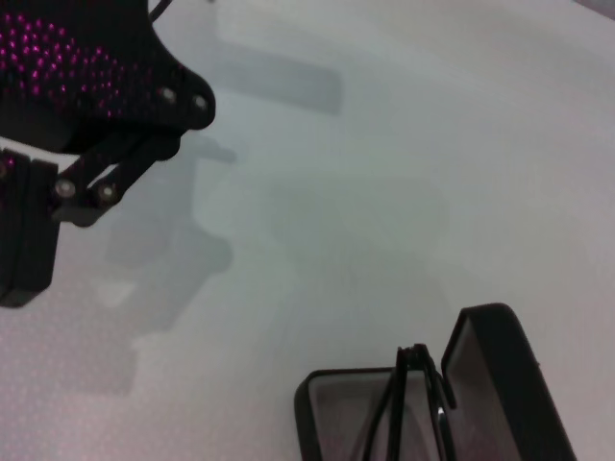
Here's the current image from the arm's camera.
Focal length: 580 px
What distance separates point (120,144) from the camera in m? Return JSON.
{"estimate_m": 0.169}
i need the depth for point (599,409)
(Unit: m) Return JSON.
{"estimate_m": 0.322}
Depth order question: does point (556,64) come after point (185,437) going away from the camera? Return JSON.
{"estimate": true}
What's the z-distance of point (228,184) from the camera in m? Return JSON.
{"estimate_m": 0.298}
Tell me the distance from the viewpoint to point (389,133). (Unit: m) Return JSON.
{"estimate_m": 0.376}
How far is point (599,409) away from point (556,64) in m? Return JSON.
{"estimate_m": 0.327}
